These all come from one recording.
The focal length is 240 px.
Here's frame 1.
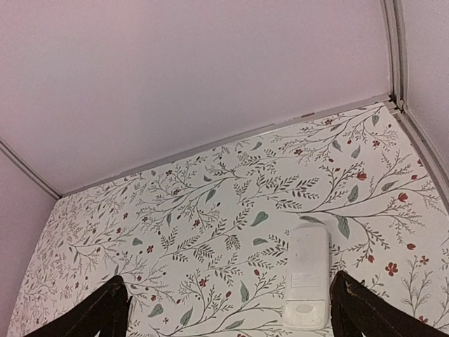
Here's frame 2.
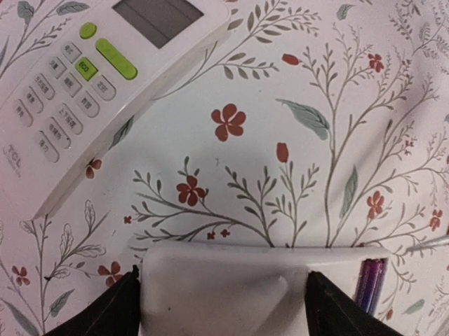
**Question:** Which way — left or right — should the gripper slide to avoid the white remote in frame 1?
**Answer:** left

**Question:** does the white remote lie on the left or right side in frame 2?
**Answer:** left

